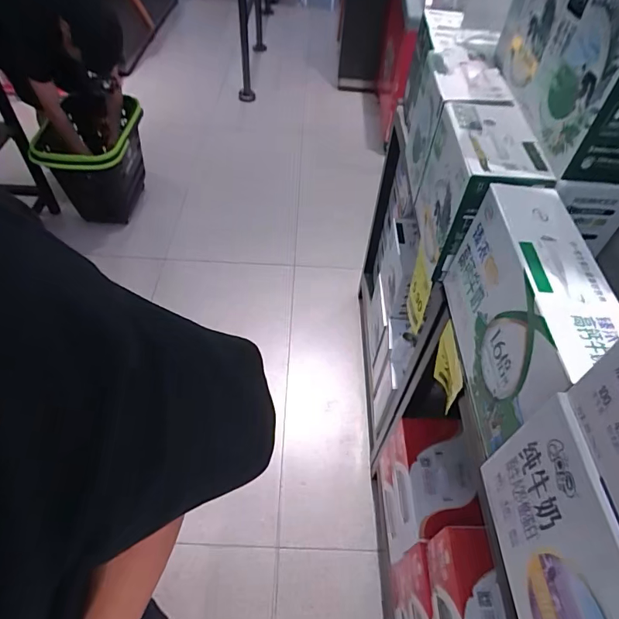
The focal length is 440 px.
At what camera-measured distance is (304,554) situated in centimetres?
123.2

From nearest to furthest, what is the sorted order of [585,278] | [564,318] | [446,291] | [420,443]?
1. [564,318]
2. [585,278]
3. [446,291]
4. [420,443]

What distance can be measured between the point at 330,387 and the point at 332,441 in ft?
0.726

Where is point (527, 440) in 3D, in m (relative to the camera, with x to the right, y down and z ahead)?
(0.246, 0.148, 0.487)

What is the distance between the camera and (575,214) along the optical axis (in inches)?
28.43

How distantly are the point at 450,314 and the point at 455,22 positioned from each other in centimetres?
79.9

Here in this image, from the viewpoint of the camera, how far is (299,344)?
181.9 cm

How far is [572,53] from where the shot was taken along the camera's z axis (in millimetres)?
695

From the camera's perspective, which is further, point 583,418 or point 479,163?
point 479,163

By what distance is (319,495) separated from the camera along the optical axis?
1359mm

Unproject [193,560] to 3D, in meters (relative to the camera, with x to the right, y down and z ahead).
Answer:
(-0.328, 0.711, 1.208)

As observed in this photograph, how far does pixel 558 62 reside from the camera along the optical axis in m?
0.747

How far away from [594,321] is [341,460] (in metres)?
1.067

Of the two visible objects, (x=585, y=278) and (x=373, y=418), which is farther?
(x=373, y=418)

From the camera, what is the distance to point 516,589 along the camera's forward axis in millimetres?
494

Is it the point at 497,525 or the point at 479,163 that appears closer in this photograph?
the point at 497,525

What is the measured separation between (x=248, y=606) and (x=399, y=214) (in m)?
1.229

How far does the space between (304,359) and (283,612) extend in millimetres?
857

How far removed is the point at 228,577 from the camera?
1.191 m

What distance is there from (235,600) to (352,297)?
3.912 feet

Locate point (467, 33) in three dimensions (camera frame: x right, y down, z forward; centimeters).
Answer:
(38.3, -66.6, 108.3)

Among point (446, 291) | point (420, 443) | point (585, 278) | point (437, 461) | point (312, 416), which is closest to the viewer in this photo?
point (585, 278)

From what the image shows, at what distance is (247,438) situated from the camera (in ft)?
0.939
